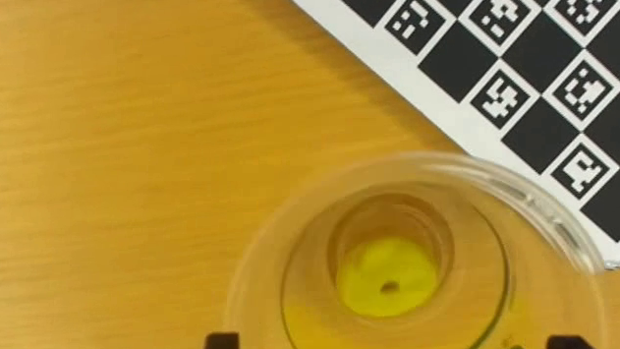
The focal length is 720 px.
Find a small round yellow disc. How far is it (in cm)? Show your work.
Position in the image: (387, 273)
Edges: (336, 285), (438, 268)
Size in pixels = sqrt((438 - 336)**2 + (285 - 268)**2) = 103 px
Actual size ~ 4.0 cm
Depth = focal length * actual size / size in pixels = 720 * 4.0 / 103 = 28.0 cm
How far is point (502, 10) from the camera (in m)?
0.244
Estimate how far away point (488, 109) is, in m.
0.254
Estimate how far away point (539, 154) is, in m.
0.259
